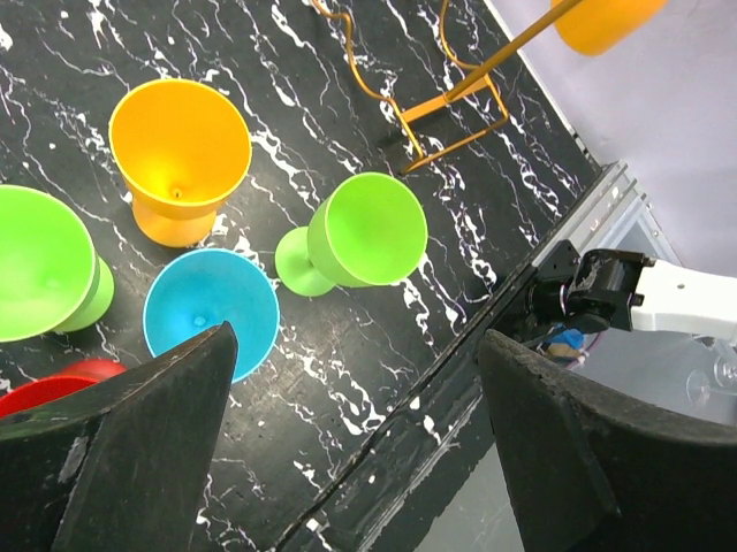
quick check: the red cup @ (52, 388) left or right of the tool tip
=> Left.
Say how far the tool tip is from the orange cup @ (180, 140). No need to be exact.
=> About 10 in.
Distance between end-effector fingertips and the green cup @ (364, 238)? No need to be exact.
=> About 10 in.
